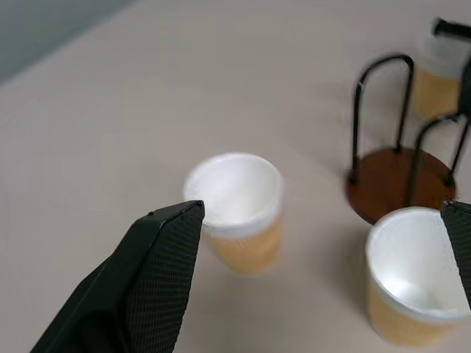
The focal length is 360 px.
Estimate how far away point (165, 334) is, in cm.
7.5
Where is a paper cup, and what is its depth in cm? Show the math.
Position in the image: (417, 299)
Endpoints: (390, 213), (428, 343)
Apparent size = √((428 − 390)² + (343 − 213)²) = 135 px
Physical size ≈ 9.1 cm
Distance from the camera = focal length × physical size / apparent size = 360 × 9.1 / 135 = 24.3 cm
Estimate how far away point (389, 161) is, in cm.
37.5
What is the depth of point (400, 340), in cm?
24.4
